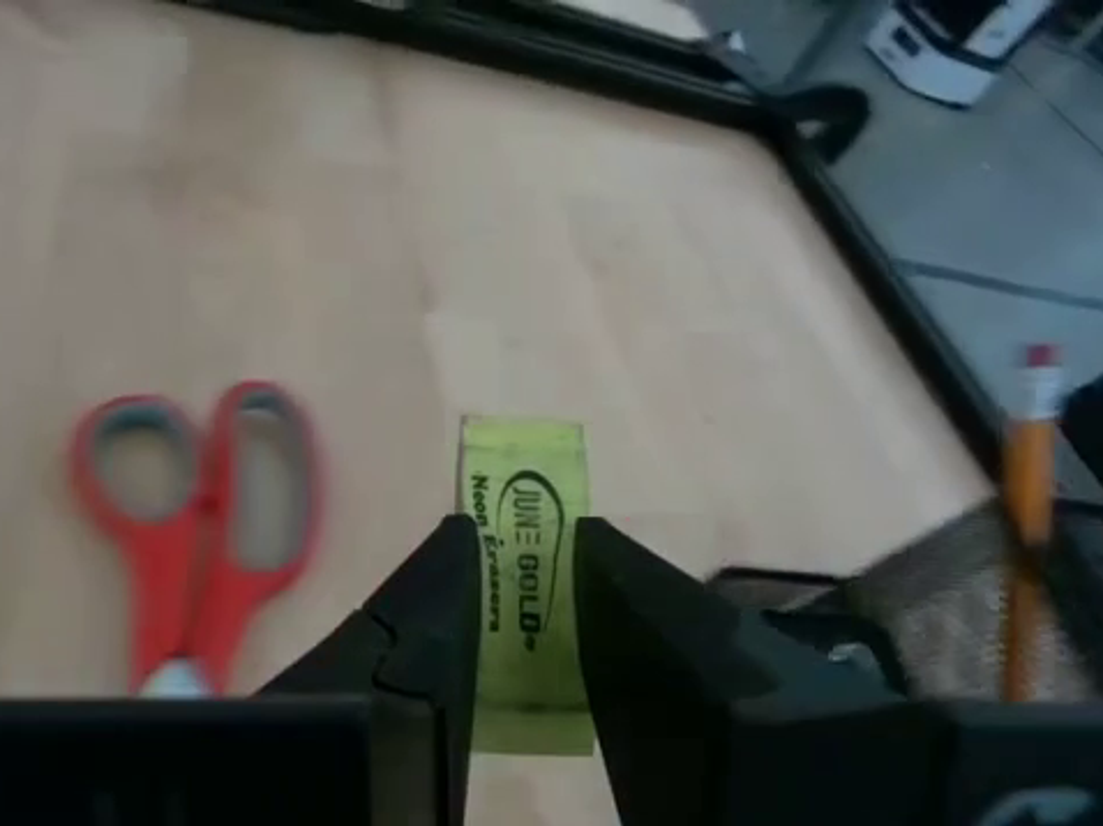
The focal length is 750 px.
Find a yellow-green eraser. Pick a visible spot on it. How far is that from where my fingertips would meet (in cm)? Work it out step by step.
Where the fingertips would meet: at (521, 546), depth ≈ 10.9 cm
Yellow-green eraser: at (524, 520), depth ≈ 10.8 cm
Forward = object depth - fingertip depth = 10.8 - 10.9 = -0.1 cm
Right of the fingertips ≈ 0.1 cm
Down from the fingertips ≈ -0.4 cm
Straight-line distance = √(forward² + right² + down²) = √((-0.1)² + 0.1² + (-0.4)²) = 0.4 cm
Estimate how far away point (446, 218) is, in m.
0.352
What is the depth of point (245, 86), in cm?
35.6
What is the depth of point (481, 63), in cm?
44.9
